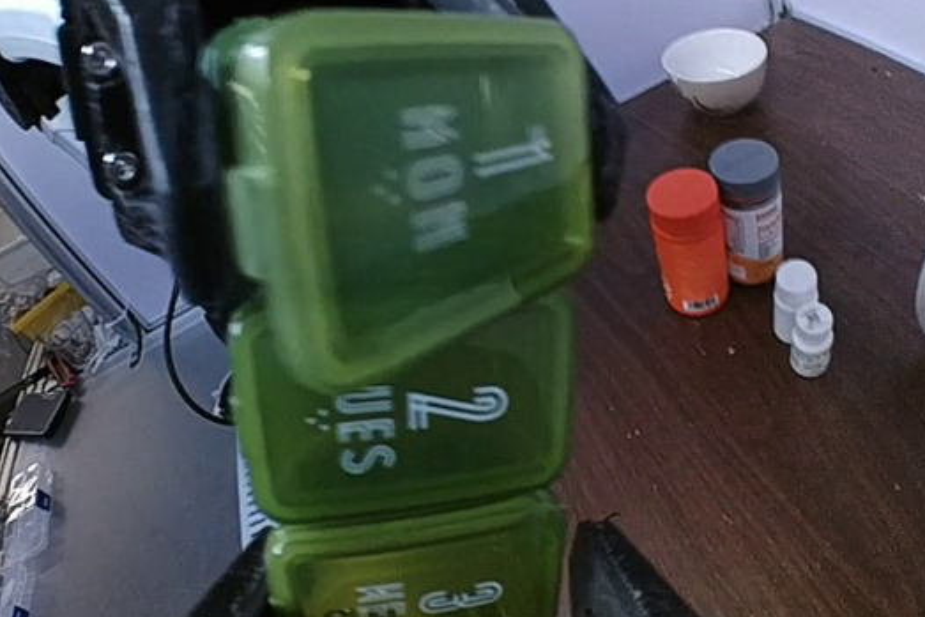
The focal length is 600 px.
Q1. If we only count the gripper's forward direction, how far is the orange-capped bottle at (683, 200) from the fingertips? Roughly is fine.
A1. Looks like 298 mm.

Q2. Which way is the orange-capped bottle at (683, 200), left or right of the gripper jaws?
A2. Looks like right.

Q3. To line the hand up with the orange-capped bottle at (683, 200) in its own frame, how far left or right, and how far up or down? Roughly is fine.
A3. You'd move 168 mm to the right and 44 mm down.

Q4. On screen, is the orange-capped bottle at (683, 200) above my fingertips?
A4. Yes.

